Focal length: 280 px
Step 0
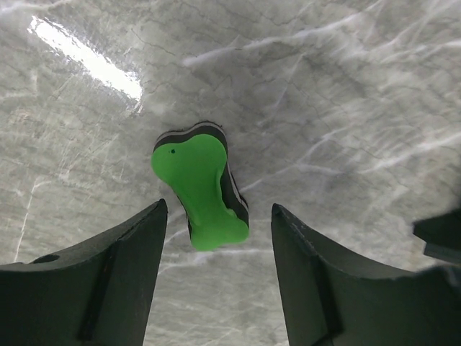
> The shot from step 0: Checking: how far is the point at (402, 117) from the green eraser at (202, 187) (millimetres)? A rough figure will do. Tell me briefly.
My estimate is 117 mm.
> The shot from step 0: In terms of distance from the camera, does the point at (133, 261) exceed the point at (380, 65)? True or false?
False
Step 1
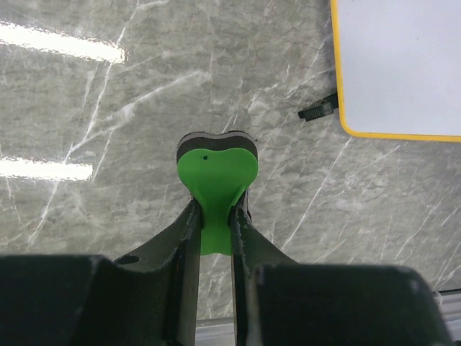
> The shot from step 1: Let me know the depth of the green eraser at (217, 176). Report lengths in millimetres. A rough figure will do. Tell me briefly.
It's roughly 129 mm from the lens.
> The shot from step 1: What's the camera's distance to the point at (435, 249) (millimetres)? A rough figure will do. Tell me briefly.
The camera is 500 mm from the point at (435, 249).
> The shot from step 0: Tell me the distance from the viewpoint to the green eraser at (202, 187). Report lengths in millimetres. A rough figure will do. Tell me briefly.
About 142 mm.
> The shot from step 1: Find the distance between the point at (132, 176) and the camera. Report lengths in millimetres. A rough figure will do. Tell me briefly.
Approximately 296 mm.
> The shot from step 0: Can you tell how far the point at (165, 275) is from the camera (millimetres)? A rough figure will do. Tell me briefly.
Roughly 209 mm.
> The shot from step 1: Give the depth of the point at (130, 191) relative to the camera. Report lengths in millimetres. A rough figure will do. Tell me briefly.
The point at (130, 191) sits about 300 mm away.
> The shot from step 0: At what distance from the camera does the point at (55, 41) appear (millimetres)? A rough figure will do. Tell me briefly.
Roughly 122 mm.
